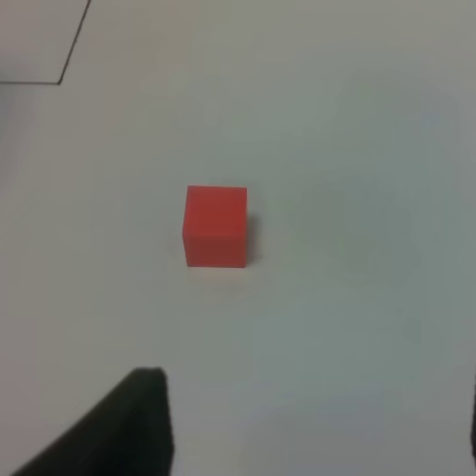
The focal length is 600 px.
Q1. Am I to the right of the red cube, meaning I should slide left?
A1. yep

Q2. Determine the axial distance between the fingertips and the red cube. Roughly is fine. Tell me briefly.
A2. It's 26 centimeters.

